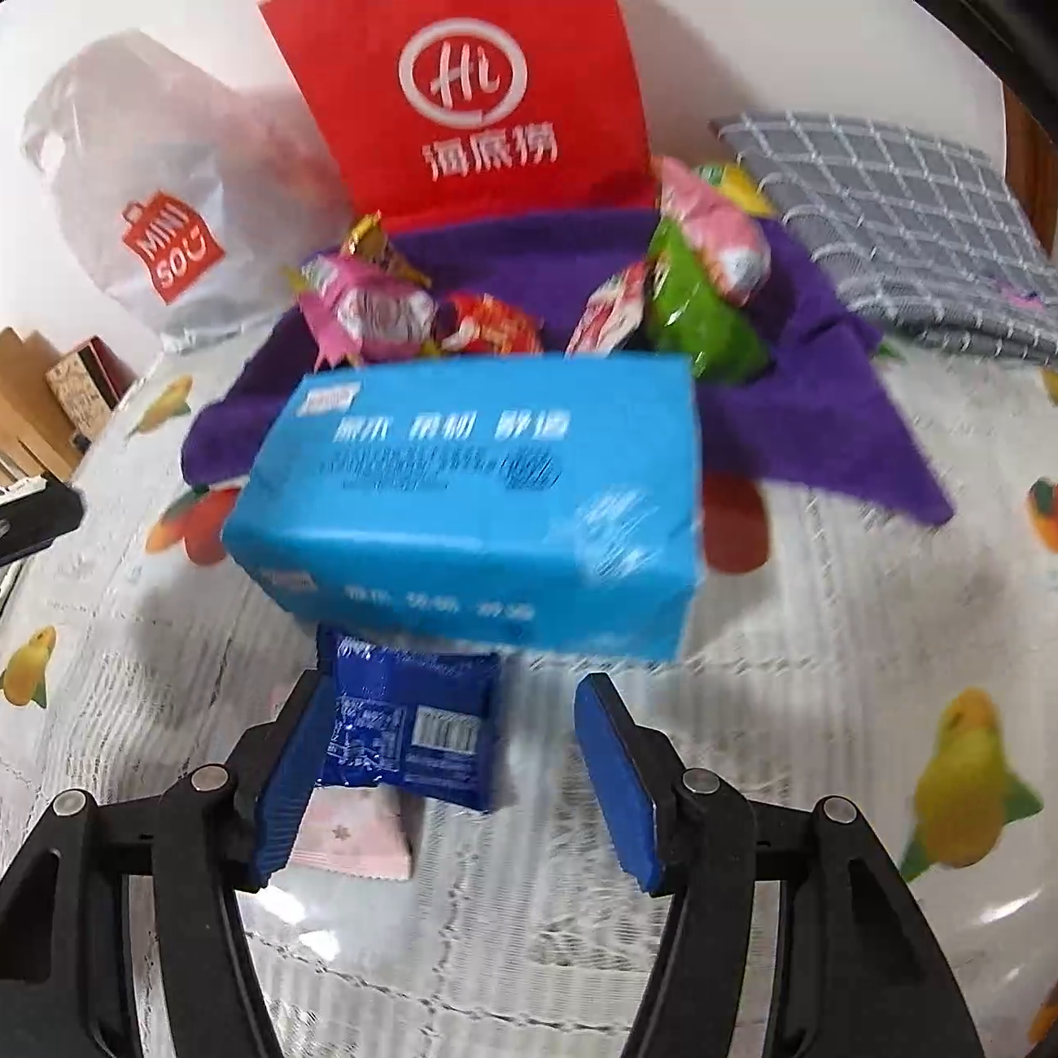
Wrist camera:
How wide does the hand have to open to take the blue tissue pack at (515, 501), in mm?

97 mm

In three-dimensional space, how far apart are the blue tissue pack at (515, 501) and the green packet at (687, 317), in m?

0.129 m

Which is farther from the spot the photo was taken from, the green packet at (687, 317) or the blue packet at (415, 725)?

The green packet

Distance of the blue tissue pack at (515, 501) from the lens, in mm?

129 mm

